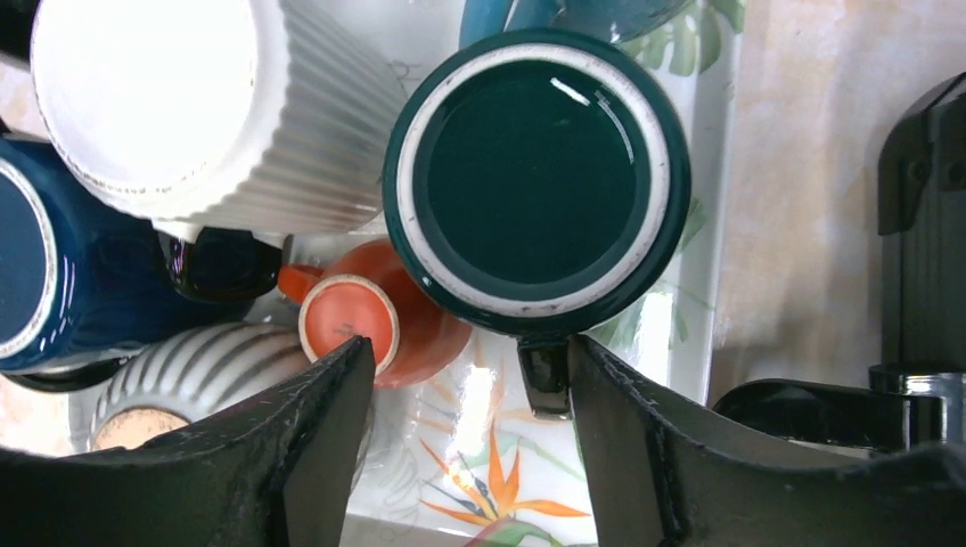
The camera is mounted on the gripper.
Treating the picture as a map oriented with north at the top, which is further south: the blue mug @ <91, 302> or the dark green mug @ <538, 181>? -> the blue mug
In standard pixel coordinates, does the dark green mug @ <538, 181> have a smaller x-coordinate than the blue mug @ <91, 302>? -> no
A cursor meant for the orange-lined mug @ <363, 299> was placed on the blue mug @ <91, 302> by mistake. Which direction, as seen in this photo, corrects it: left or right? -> right
